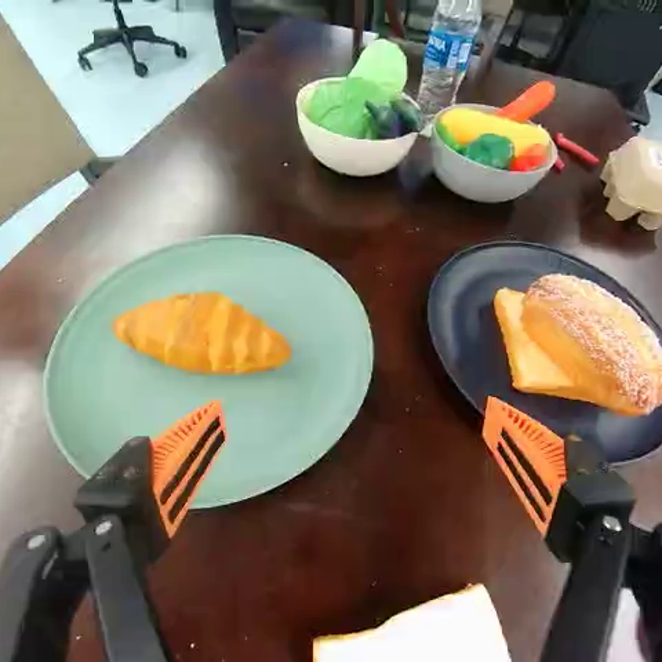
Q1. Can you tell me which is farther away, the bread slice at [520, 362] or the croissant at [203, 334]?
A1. The bread slice.

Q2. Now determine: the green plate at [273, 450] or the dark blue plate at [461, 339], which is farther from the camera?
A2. It would be the dark blue plate.

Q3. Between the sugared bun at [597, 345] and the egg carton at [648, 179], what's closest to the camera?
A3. It's the sugared bun.

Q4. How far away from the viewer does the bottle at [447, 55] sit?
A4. The depth is 44.0 centimetres.

